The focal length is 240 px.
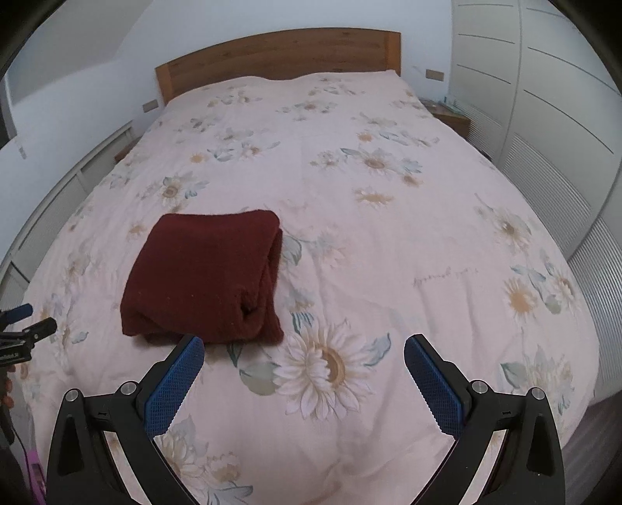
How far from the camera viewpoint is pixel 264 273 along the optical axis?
0.34 m

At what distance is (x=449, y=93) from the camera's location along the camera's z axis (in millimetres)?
1307

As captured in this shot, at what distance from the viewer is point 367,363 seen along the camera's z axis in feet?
0.91

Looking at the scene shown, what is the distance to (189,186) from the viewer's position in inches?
22.52

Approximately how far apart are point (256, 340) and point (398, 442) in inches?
9.06

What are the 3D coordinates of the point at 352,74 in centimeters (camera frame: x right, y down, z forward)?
(29.3, -120.6, 114.3)

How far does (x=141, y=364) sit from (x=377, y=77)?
173.5cm

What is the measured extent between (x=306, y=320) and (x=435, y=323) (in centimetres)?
18.4

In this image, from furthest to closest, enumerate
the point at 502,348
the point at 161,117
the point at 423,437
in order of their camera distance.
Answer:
the point at 161,117 → the point at 502,348 → the point at 423,437

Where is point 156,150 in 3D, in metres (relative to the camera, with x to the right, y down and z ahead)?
(-0.688, -0.521, 0.845)

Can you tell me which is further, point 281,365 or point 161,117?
point 161,117

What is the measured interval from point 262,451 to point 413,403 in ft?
0.63

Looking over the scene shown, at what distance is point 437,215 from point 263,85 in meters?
1.28

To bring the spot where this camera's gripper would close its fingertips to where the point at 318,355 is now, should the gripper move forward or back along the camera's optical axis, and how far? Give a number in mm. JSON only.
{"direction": "forward", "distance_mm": 162}

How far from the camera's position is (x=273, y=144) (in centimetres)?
68.7

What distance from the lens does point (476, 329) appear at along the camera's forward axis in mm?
278

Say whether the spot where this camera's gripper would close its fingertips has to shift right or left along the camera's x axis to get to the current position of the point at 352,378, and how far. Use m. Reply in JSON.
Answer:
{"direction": "right", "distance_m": 0.056}

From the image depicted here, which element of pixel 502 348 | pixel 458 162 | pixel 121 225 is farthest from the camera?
pixel 458 162

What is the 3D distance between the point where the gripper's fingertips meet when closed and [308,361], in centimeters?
18.1

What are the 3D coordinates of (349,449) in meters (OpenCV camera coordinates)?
(0.049, 0.214, 0.212)

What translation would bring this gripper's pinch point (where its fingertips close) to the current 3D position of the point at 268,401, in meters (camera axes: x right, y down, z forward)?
(-0.049, 0.133, 0.129)

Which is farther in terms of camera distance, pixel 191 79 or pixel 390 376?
pixel 191 79

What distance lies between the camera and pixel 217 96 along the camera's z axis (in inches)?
42.00

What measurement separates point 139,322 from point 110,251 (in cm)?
31.4

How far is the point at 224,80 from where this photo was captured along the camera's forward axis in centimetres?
125.8

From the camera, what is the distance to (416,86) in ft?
4.33

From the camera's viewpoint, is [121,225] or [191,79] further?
[191,79]
